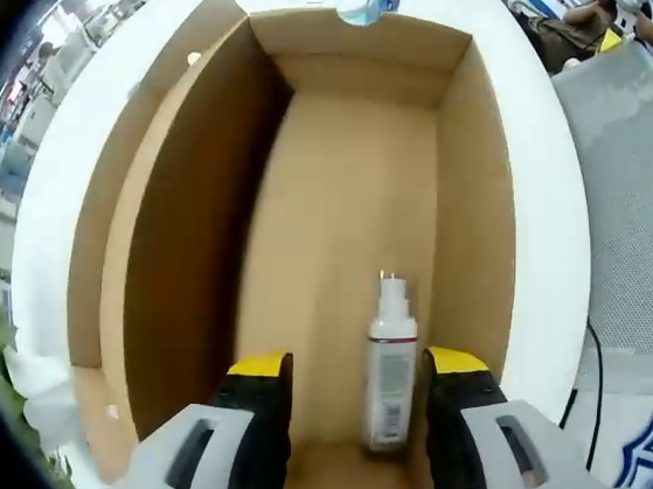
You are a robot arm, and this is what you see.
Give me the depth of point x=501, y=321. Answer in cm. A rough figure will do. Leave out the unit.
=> 7
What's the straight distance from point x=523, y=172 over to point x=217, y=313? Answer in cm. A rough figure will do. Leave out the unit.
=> 28
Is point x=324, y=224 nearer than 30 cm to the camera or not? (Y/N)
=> Y.
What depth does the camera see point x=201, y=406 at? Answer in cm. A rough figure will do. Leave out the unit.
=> 6
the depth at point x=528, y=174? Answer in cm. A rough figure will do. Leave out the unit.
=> 17
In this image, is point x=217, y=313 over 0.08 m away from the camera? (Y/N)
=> Y.
